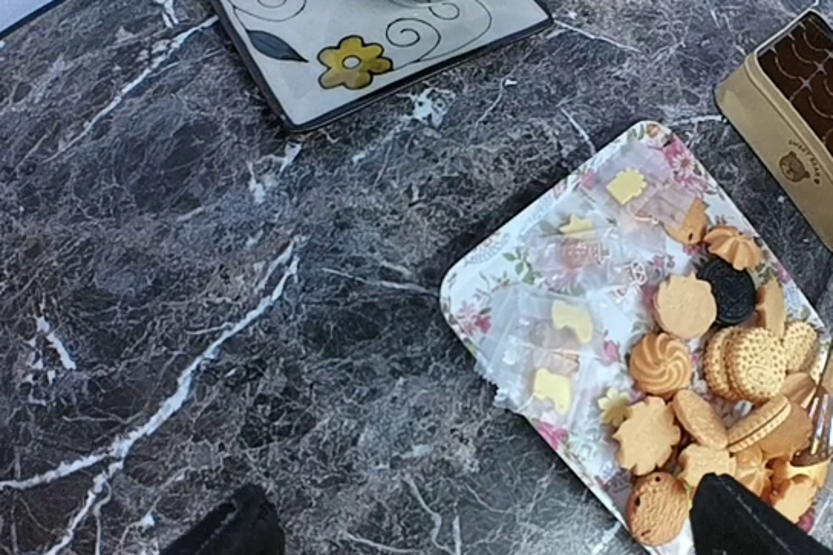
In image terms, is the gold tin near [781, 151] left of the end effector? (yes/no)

No

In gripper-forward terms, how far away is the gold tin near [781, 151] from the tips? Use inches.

12.1 inches forward.

